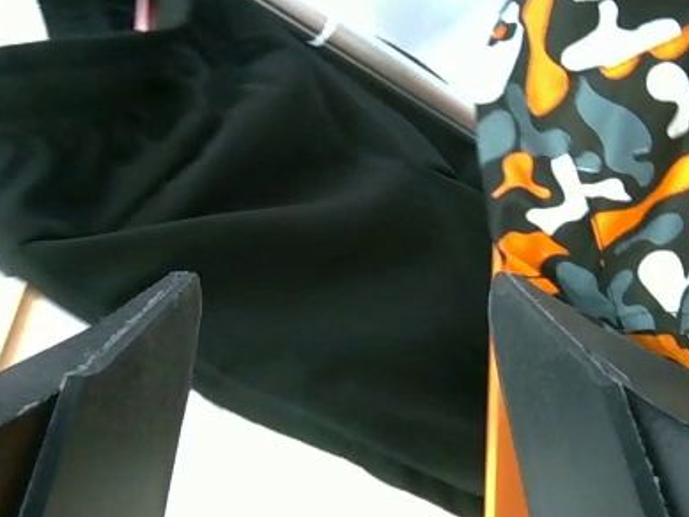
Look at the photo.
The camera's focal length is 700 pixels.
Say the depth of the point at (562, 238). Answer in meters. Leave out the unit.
0.329
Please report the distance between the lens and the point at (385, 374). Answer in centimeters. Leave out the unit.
30.0
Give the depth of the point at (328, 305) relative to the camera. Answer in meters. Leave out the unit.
0.307
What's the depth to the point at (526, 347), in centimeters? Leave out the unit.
12.4
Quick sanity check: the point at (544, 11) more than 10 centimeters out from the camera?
yes
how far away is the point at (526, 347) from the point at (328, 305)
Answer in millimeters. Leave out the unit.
187
